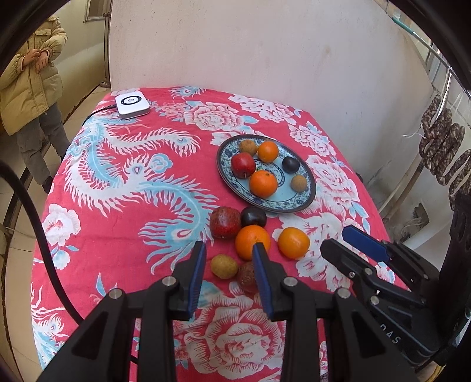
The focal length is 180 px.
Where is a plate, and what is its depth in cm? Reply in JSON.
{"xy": [285, 200], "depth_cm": 22.5}
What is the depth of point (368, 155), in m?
0.687
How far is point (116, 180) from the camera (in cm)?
18.9
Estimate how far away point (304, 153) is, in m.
0.317
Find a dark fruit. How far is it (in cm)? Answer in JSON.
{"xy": [224, 219], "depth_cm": 16.5}
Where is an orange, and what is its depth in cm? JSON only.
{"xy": [250, 235], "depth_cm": 16.0}
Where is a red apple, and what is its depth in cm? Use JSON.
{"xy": [243, 163], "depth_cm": 21.2}
